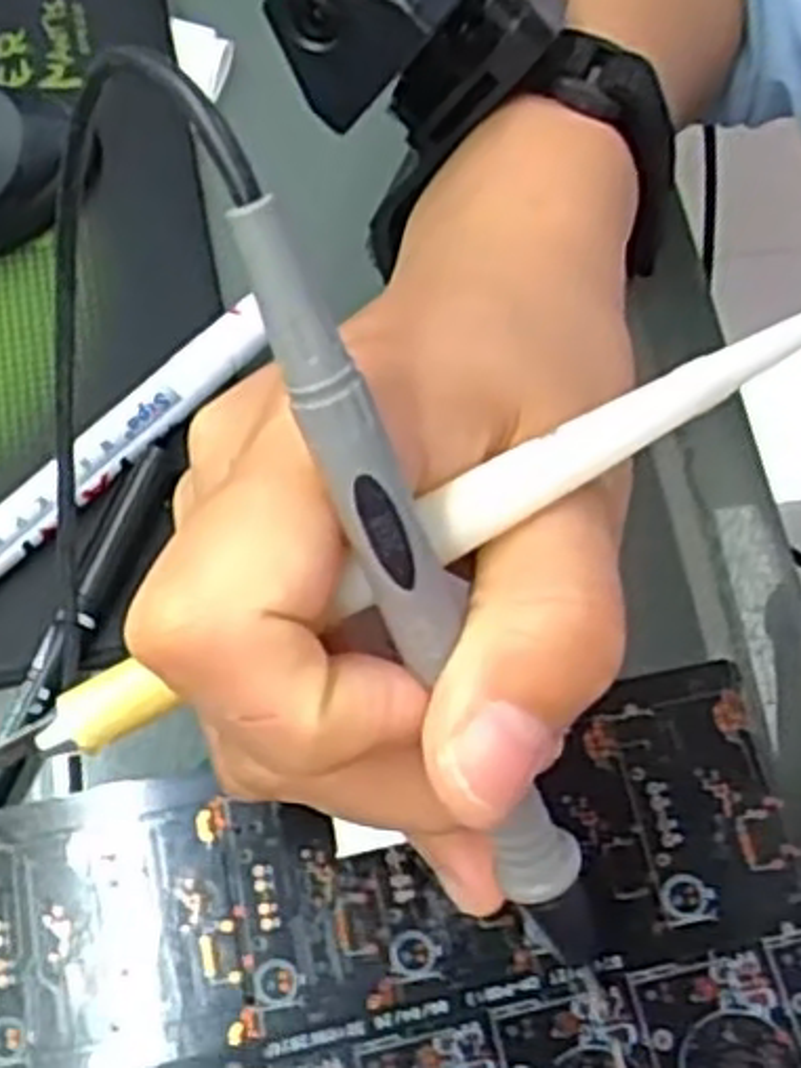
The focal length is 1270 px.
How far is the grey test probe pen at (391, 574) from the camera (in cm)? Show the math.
Edges: (248, 200), (578, 964)
Actual span across the view ≈ 11.7 cm
Span in the image = √((578 − 248)² + (964 − 200)²) = 832 px
Depth = focal length × actual span / span in the image = 1270 × 11.7 / 832 = 17.9 cm
